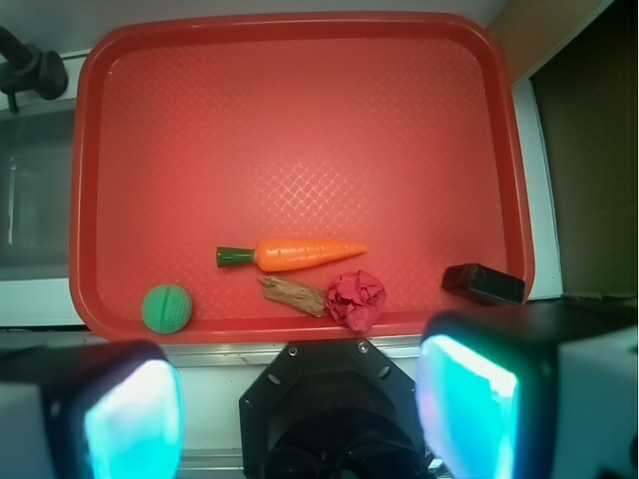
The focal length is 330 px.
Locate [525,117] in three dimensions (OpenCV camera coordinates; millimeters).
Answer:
(221, -127, 312)

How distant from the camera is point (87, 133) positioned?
0.982 ft

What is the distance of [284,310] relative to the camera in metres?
0.30

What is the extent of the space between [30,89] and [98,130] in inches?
3.74

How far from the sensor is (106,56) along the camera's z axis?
310 millimetres

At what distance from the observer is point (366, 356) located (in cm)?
27.5

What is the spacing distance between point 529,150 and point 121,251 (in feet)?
1.32

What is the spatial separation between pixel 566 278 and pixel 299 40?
0.35m

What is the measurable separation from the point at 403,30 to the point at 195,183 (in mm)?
253

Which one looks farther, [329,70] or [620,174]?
[329,70]

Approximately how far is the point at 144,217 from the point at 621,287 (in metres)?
0.42

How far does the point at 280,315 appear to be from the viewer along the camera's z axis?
0.972ft

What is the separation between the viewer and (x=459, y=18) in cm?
30.9

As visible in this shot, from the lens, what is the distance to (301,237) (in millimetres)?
301

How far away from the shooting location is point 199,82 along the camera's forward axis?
31.2cm

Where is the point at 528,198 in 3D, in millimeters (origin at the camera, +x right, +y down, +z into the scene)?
(217, -45, 306)

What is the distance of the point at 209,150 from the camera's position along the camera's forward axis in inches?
12.03

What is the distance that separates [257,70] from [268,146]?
78 millimetres

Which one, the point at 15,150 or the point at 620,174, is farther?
the point at 15,150

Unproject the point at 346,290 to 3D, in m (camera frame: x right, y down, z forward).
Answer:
(0.035, 0.037, 0.262)
